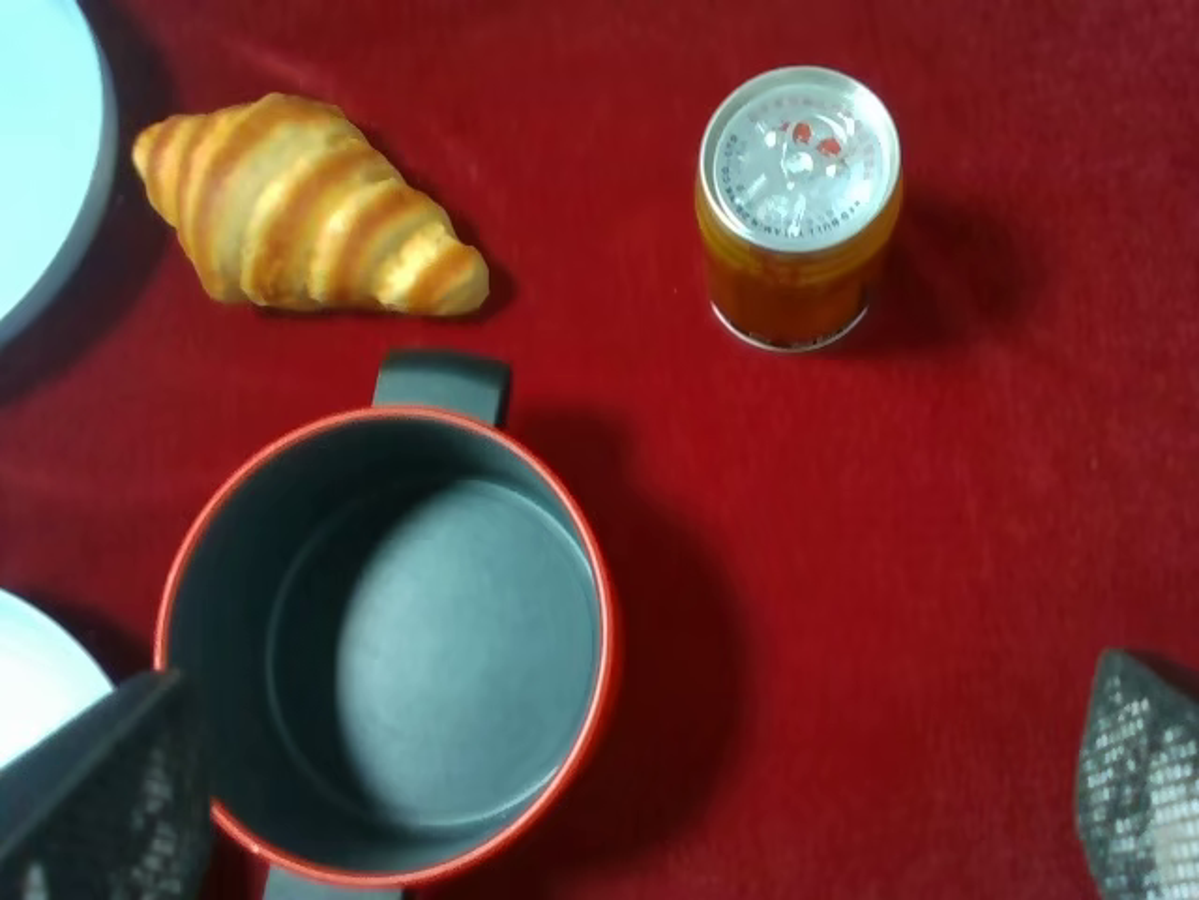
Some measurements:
Please work out how wide the can is. 0.062 m
Can you tell how far the can is from the camera? 0.352 m
